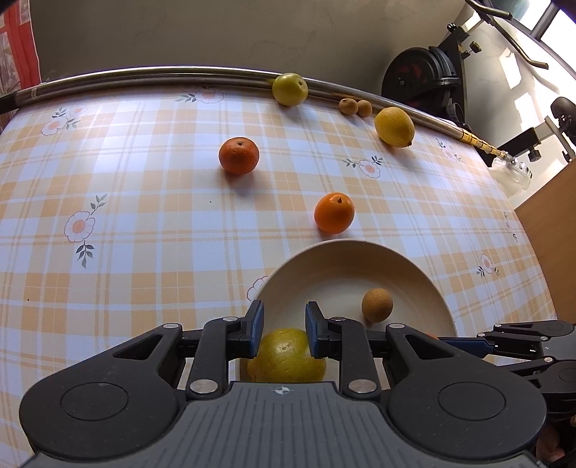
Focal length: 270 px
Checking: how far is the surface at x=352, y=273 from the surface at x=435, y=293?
About 3.3 in apart.

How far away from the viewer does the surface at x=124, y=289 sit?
I'd say 6.8 in.

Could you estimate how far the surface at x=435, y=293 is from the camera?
Maybe 8.5 in.

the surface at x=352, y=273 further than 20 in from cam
no

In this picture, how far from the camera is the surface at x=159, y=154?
The surface at x=159, y=154 sits about 9.4 in away.

